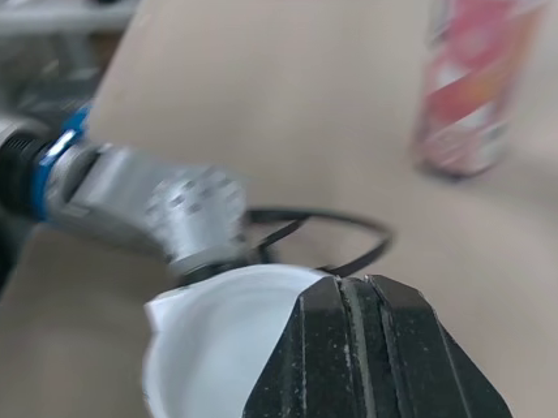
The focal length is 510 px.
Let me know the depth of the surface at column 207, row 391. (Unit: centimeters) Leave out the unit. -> 16.3
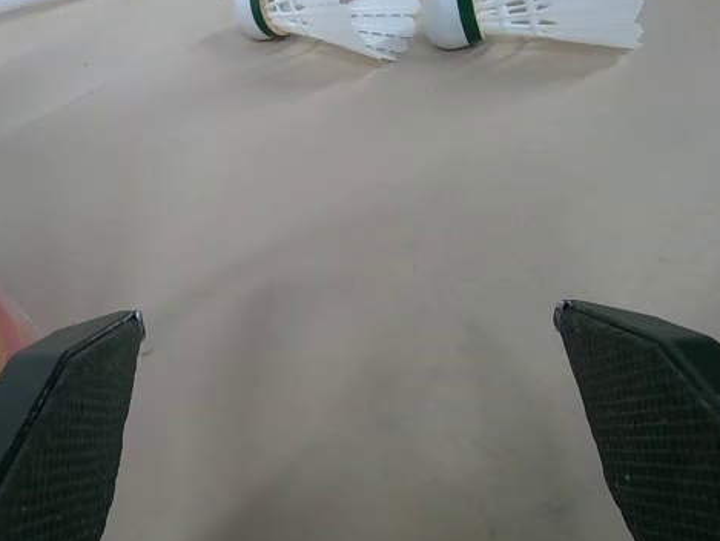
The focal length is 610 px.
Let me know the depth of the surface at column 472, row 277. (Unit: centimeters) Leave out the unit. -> 17.2
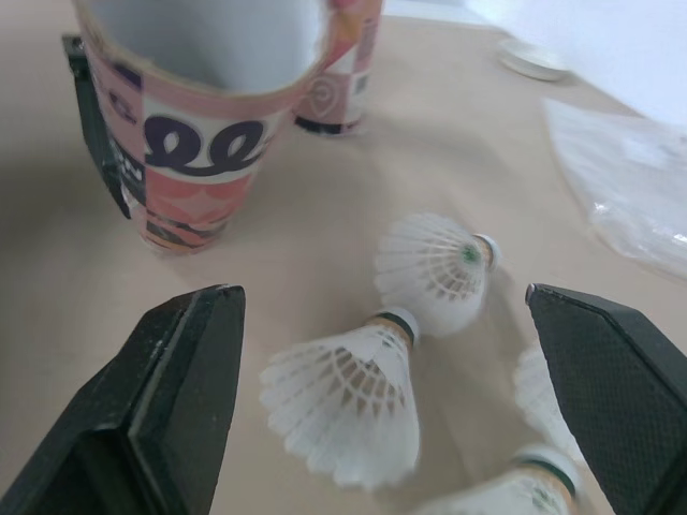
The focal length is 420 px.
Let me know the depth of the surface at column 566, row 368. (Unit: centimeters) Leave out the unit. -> 8.9
